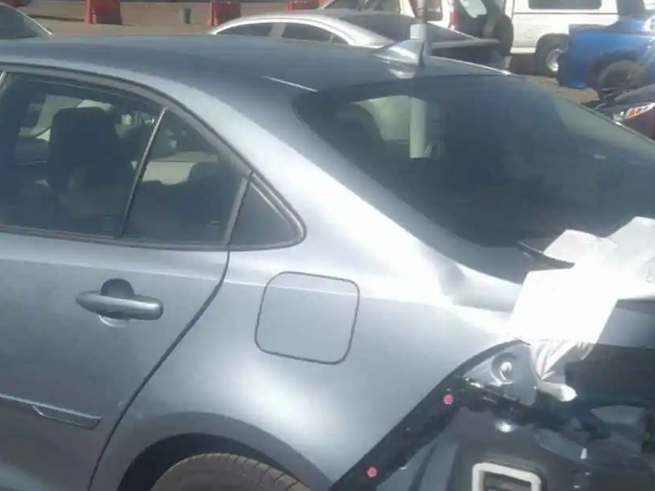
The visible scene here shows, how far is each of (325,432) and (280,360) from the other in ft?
0.68

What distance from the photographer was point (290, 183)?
9.65ft

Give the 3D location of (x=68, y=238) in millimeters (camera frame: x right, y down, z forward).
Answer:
(-716, -20, 3279)

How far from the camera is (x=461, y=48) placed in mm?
13027

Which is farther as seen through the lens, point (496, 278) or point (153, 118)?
point (153, 118)

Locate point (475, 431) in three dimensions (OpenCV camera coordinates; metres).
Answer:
(0.31, 0.40, 2.55)

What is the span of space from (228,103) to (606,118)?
159 centimetres

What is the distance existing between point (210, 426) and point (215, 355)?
0.56 feet

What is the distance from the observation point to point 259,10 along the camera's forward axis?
35740 mm

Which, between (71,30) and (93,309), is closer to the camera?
(93,309)

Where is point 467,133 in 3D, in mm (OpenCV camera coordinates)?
(388, -310, 3396)

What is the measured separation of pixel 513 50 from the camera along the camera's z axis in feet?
79.2

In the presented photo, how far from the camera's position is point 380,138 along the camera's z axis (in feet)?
10.4

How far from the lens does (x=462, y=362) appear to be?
2.57 meters

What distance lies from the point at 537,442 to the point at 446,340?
29 centimetres

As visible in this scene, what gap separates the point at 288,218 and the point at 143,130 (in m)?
0.61

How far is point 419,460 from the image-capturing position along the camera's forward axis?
262cm

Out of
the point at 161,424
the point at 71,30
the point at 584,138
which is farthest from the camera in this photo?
the point at 71,30

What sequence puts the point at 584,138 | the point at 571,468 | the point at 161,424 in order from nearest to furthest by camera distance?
1. the point at 571,468
2. the point at 161,424
3. the point at 584,138

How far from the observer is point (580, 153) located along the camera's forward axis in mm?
3578

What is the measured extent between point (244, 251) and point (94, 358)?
0.51 metres

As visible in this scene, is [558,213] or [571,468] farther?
[558,213]

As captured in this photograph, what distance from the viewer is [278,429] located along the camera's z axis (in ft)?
8.95
